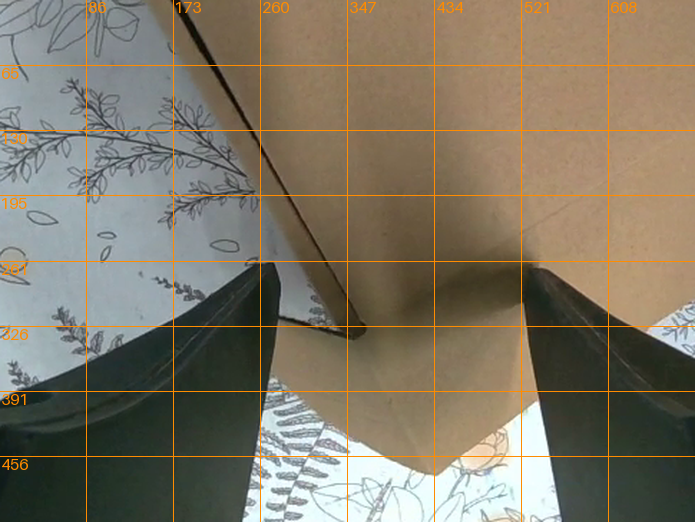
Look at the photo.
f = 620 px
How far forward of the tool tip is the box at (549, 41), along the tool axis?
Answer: about 3.6 cm
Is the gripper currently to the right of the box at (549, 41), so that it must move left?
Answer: no
